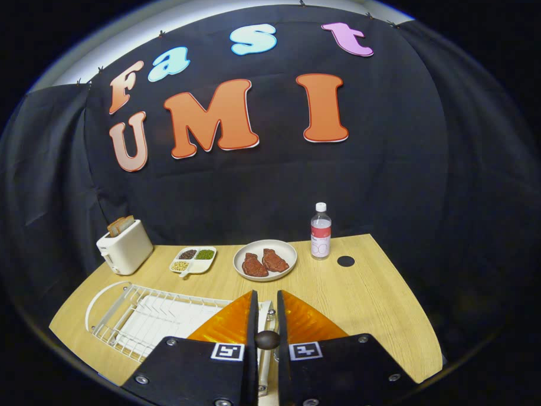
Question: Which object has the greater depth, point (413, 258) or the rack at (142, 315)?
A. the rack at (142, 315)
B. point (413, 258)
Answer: B.

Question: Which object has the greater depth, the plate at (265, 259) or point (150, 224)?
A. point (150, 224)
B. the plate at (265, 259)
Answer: A.

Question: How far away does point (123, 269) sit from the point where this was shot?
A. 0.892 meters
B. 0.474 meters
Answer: B.

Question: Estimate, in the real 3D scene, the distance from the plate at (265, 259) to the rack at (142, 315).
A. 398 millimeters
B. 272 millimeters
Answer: A.

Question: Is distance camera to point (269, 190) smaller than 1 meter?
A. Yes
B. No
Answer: A.

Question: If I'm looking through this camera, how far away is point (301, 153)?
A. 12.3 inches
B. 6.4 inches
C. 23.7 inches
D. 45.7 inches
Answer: C.

